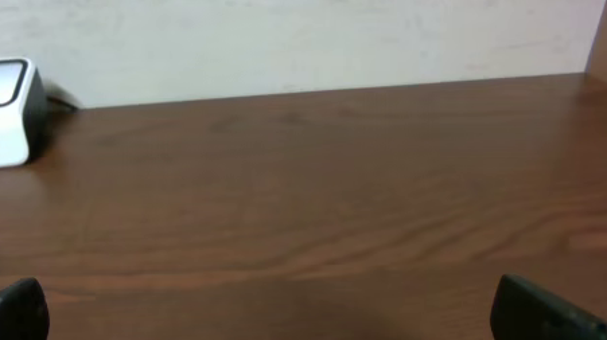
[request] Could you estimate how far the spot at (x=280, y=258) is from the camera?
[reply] 33.4 centimetres
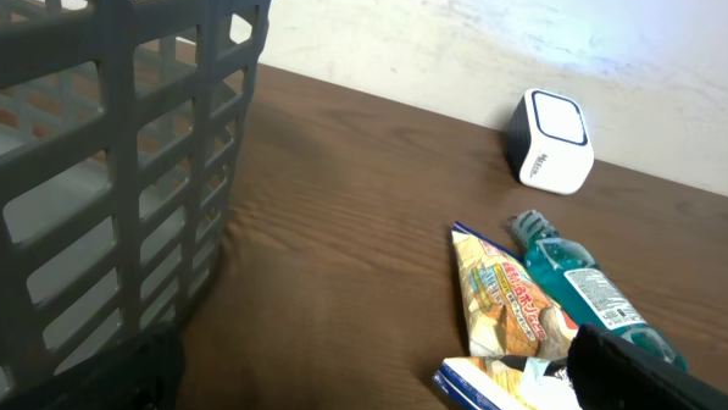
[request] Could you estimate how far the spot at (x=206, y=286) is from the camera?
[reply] 27.2 centimetres
